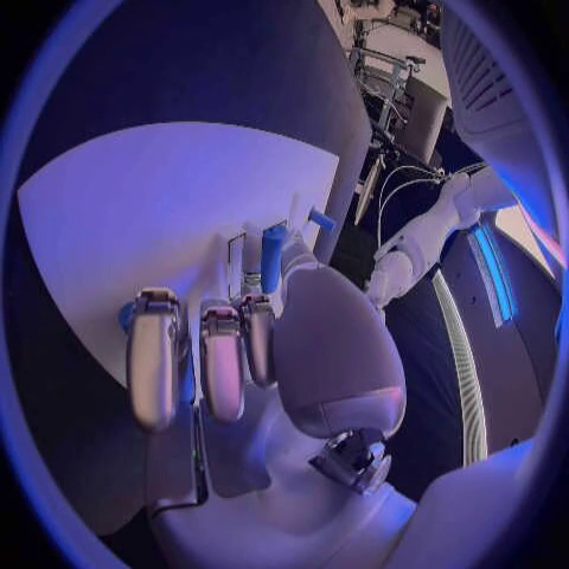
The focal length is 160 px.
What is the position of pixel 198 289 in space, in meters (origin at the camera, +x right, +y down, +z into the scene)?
(-0.069, 0.004, 0.123)

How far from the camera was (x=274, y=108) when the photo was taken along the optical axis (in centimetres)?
10.4

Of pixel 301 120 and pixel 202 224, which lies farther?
pixel 301 120

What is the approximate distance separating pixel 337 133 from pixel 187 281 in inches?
11.43

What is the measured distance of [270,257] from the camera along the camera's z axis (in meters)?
0.151

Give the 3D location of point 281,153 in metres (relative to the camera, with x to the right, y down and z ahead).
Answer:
(0.000, -0.102, 0.137)

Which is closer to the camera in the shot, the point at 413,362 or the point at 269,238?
the point at 269,238

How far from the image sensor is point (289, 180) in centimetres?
16.9

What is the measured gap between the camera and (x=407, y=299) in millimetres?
1610

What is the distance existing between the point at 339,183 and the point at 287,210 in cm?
24.0

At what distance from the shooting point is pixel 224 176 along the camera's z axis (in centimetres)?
10.0

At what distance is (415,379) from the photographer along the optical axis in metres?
0.956

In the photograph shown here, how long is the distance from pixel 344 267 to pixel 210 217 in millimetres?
1678

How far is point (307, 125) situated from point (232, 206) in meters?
0.122

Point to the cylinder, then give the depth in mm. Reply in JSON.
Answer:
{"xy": [273, 253], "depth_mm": 148}

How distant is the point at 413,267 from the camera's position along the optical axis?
0.994 ft

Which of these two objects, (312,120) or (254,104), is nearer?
(254,104)

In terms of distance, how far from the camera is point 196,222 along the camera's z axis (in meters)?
0.097
